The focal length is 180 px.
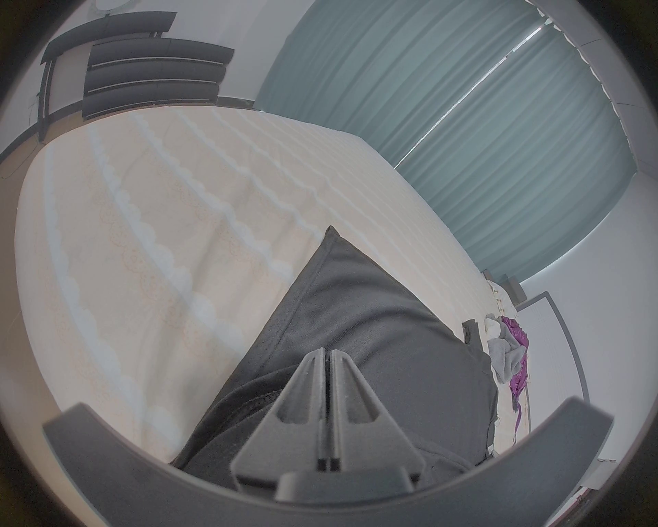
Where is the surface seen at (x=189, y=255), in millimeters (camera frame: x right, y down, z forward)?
(-114, -7, 123)

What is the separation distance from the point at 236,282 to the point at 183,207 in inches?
3.79

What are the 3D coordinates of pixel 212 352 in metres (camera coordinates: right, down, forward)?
(-0.080, 0.061, 0.102)

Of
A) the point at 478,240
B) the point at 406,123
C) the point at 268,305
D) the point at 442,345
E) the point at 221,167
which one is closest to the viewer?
the point at 268,305

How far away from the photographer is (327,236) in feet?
0.779

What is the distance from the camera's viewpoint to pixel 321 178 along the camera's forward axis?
1.106 ft

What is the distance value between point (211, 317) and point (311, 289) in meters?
0.095

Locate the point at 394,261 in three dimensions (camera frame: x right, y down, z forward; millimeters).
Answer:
(123, -5, 316)

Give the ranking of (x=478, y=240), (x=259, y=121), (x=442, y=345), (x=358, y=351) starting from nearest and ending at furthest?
1. (x=358, y=351)
2. (x=442, y=345)
3. (x=259, y=121)
4. (x=478, y=240)

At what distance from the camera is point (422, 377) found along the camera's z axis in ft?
0.643

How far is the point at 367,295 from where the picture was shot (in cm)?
21.2

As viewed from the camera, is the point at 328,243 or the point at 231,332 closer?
the point at 231,332

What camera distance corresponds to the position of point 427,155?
1173 mm

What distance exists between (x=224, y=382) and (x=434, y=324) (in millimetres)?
309

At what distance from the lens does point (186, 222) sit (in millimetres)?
136

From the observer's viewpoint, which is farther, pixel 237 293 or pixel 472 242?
pixel 472 242

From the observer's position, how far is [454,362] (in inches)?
9.89

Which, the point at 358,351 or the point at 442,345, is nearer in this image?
the point at 358,351

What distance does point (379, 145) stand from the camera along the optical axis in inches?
50.99

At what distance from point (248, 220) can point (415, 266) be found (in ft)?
1.100

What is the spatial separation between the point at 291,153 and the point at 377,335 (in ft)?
1.208

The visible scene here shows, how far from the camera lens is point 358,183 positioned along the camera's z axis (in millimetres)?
445

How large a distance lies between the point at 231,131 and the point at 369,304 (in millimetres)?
378
